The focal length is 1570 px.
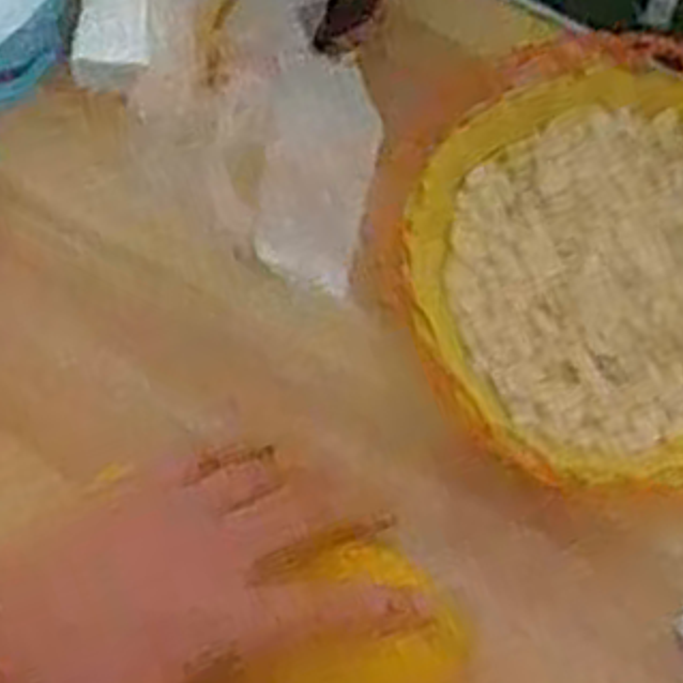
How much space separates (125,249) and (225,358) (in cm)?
7.1

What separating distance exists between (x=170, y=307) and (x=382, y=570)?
0.629 feet

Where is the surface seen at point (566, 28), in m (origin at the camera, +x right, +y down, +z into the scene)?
(0.104, -0.145, 0.730)

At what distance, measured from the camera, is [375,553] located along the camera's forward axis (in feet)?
1.993

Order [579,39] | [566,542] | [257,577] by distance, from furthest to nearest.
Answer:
[579,39], [566,542], [257,577]

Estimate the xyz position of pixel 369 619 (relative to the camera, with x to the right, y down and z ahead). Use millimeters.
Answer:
(11, 106, 598)

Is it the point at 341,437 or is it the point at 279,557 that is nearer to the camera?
the point at 279,557

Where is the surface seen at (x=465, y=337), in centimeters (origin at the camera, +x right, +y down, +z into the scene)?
(5.3, -0.2, 67.7)

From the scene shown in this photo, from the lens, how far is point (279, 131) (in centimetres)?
56.4

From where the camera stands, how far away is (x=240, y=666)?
590 mm

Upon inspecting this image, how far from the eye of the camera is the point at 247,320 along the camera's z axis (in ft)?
2.380

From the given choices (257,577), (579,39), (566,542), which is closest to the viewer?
(257,577)

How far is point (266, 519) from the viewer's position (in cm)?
60.6

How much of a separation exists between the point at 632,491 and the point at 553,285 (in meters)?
0.096

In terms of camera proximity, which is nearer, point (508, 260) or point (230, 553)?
point (230, 553)

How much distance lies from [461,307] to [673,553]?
0.449 feet

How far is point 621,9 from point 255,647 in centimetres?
34.2

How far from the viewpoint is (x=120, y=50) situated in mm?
732

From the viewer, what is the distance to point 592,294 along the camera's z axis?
0.684m

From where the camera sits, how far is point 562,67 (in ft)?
2.377

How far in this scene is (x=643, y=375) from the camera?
669 millimetres

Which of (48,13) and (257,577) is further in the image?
(48,13)

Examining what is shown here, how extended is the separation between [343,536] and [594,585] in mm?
116
